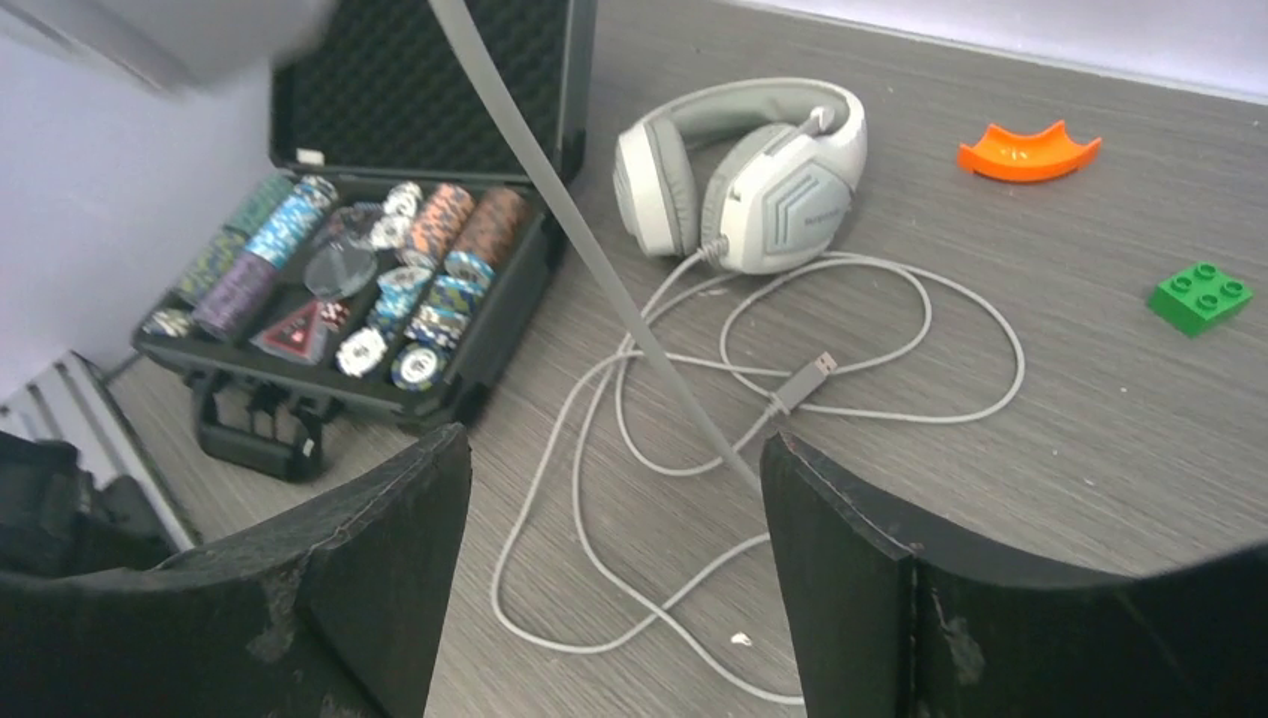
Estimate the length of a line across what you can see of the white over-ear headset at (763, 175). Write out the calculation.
Physical span ≈ 16.8 cm
Edge pixels: (613, 175), (860, 175)
Apparent span = 860 - 613 = 247 px
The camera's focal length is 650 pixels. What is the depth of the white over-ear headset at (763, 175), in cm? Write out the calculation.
Depth = focal length * physical span / apparent span = 650 * 16.8 / 247 = 44.2 cm
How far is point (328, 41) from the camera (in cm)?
61.4
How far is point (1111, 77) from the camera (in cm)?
49.6
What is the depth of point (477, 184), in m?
0.533
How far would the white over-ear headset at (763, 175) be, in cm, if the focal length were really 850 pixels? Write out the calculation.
Depth = focal length * physical span / apparent span = 850 * 16.8 / 247 = 57.8 cm
